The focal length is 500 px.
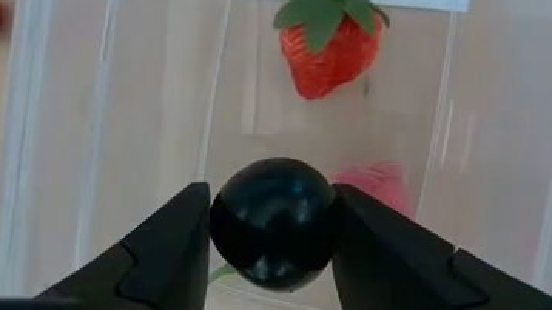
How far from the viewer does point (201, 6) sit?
0.580 ft

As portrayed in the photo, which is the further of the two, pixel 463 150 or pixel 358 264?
pixel 463 150

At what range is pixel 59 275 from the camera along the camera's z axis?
190 millimetres

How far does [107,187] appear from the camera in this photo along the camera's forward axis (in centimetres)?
18.5

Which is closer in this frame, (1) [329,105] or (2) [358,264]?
(2) [358,264]

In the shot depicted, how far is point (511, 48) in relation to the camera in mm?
169

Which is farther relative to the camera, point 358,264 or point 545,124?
point 545,124

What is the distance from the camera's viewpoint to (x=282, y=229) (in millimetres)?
92

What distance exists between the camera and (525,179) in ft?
0.562

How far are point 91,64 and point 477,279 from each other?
15.7 cm

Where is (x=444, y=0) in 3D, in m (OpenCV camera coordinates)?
(0.056, -0.051, 0.169)

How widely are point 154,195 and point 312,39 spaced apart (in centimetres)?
8.2

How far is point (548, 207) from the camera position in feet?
0.561

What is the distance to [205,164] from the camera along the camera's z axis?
0.596 ft

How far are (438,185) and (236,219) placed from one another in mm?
102

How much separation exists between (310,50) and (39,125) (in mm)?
110

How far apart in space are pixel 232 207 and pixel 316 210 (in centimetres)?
1.6

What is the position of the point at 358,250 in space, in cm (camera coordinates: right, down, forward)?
(1.3, 1.6, 8.7)

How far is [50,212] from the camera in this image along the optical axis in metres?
0.188

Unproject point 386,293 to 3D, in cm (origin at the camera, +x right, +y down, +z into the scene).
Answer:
(1.6, 2.0, 7.7)

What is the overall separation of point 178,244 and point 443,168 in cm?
12.1
